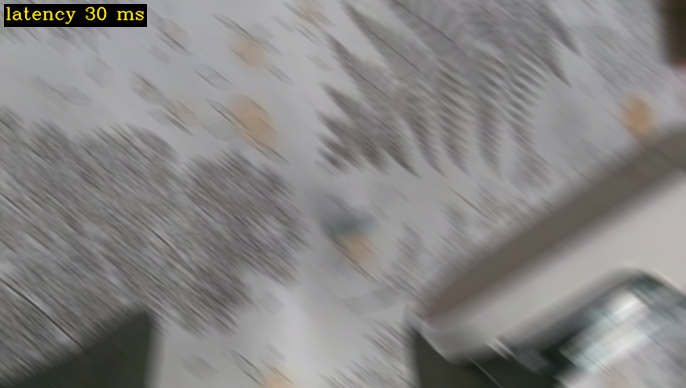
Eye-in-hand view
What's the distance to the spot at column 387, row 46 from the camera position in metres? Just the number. 0.250
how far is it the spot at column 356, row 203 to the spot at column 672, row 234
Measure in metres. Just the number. 0.145
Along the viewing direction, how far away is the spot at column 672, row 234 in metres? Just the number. 0.091
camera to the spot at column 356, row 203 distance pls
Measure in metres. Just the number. 0.230
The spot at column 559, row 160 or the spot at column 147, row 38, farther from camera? spot at column 559, row 160
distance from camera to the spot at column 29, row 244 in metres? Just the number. 0.171
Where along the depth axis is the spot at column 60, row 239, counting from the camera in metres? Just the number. 0.176
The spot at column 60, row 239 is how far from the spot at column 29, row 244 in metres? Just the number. 0.009
